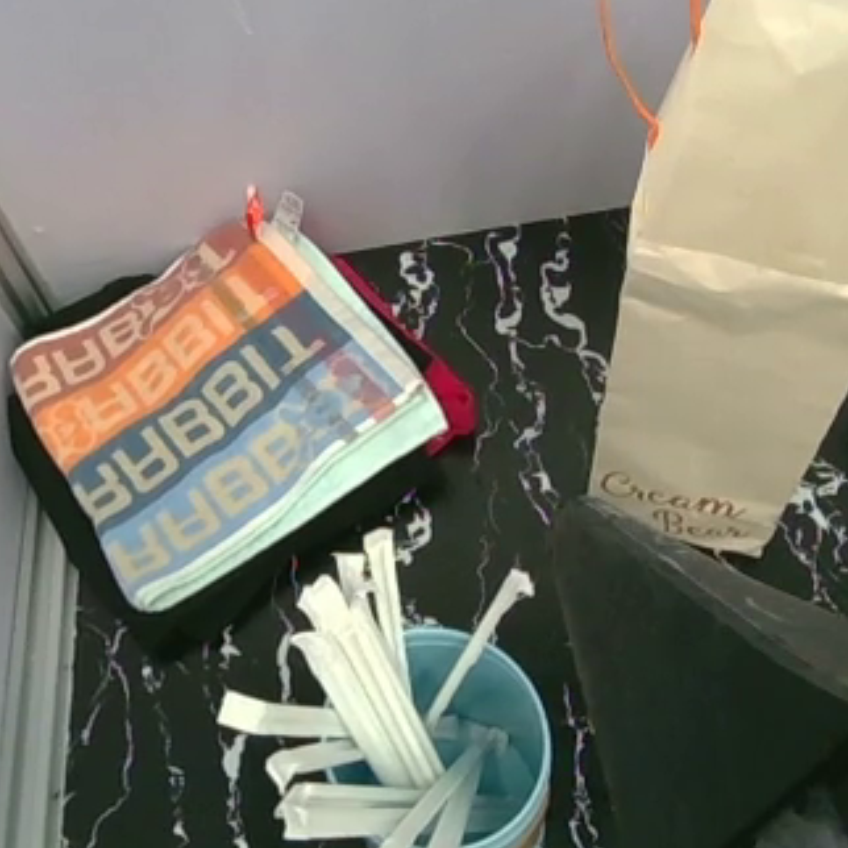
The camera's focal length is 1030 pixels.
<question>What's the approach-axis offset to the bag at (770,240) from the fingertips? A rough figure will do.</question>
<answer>26 cm</answer>
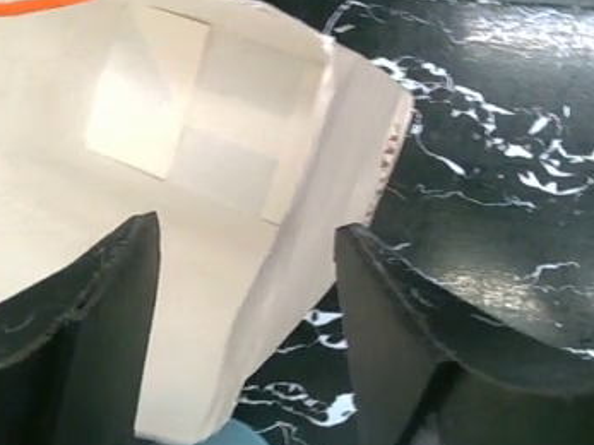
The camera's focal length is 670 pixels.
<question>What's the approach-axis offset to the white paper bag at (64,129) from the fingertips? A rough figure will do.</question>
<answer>22 cm</answer>
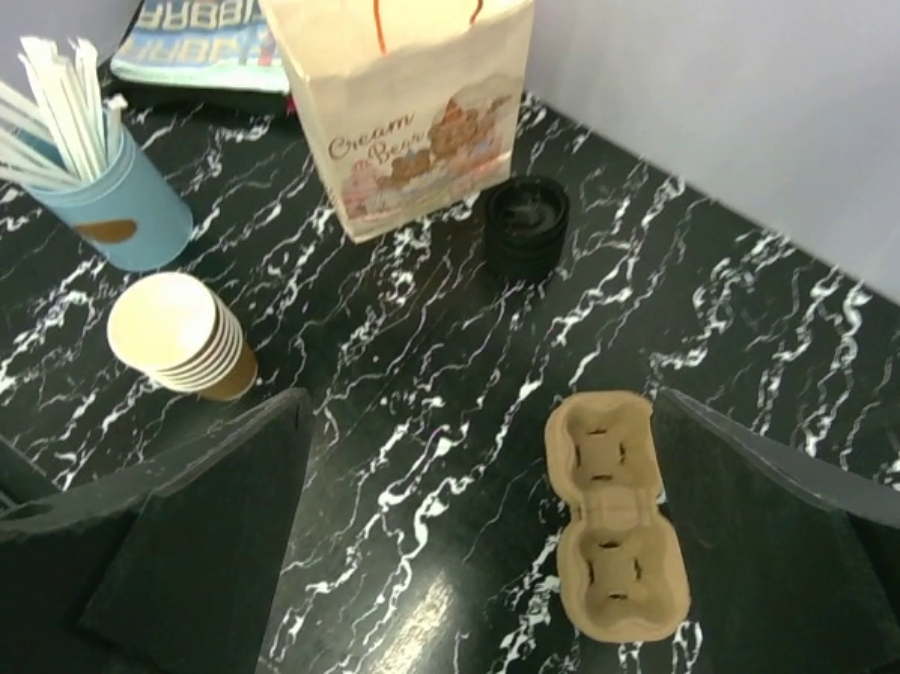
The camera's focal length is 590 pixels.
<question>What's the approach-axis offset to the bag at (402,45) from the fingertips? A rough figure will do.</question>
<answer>39 cm</answer>
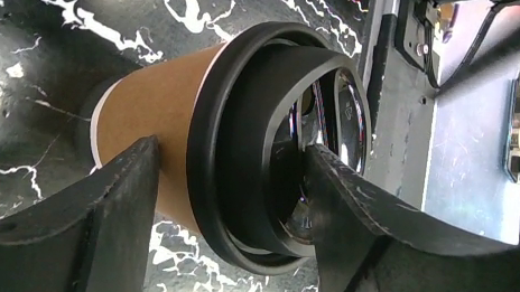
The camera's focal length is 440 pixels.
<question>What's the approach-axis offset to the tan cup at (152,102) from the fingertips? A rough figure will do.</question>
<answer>2 cm</answer>
